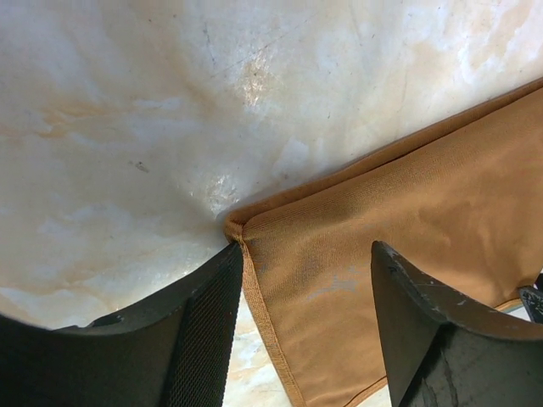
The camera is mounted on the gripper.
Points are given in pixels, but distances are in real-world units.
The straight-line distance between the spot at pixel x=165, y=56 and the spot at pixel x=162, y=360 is 3.1 in.
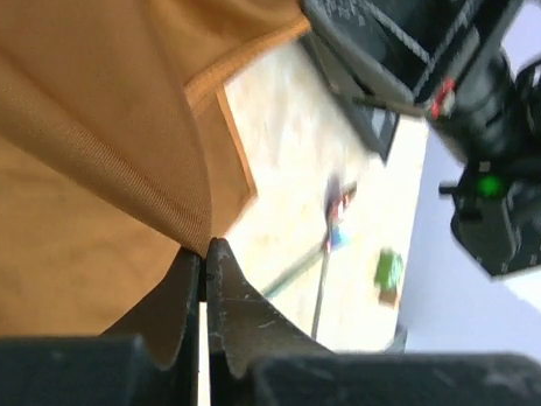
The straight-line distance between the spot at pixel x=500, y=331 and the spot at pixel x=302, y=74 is 25.6 in.
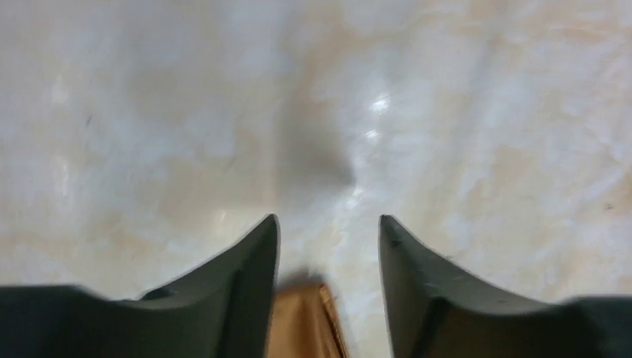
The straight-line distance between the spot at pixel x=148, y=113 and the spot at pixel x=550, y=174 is 7.4 in.
